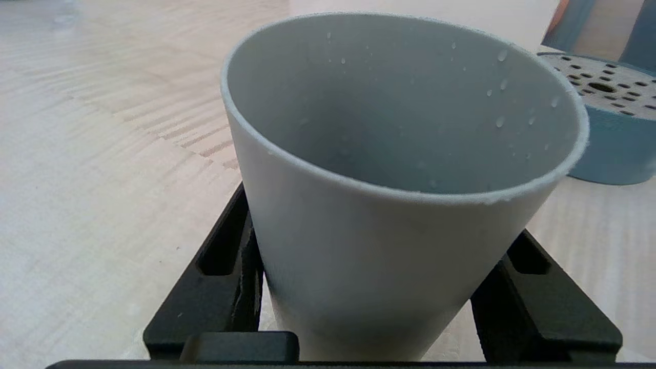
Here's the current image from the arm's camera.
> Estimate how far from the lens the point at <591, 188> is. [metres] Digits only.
0.249
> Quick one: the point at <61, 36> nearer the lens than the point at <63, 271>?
no
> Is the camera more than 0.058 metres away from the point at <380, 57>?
yes
